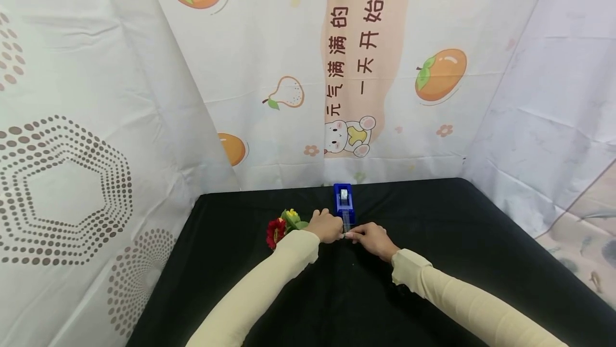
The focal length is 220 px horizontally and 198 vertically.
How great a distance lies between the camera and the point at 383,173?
825mm

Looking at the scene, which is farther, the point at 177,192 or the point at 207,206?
the point at 207,206

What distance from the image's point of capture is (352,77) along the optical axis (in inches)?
24.13

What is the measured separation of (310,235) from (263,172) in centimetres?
42.4

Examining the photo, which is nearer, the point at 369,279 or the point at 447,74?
the point at 369,279

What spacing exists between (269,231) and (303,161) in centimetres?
30.2

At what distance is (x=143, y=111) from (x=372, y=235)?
676 mm

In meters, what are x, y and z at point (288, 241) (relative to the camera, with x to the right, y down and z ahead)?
(-0.032, 0.155, 0.458)

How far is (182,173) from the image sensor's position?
76.0cm

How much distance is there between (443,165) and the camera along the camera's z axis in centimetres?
82.4

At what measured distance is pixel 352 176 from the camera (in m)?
0.850

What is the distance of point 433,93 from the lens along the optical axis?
65.1 cm

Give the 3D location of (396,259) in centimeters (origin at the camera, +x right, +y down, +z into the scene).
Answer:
(18.9, 19.4, 45.4)

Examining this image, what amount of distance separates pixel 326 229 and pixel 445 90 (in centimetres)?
56.1

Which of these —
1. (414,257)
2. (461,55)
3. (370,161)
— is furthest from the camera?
(370,161)

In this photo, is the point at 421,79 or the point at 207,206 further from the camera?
the point at 207,206

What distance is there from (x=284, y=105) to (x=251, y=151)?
0.709 feet

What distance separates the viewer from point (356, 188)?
2.917ft

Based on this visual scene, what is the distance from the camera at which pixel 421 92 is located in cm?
64.5

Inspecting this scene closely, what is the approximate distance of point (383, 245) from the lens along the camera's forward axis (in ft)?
1.635

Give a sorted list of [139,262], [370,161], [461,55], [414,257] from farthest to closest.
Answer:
[370,161] > [461,55] > [139,262] > [414,257]

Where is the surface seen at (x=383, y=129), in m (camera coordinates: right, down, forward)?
(0.250, -0.152, 0.698)

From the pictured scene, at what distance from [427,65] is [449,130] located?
252 millimetres
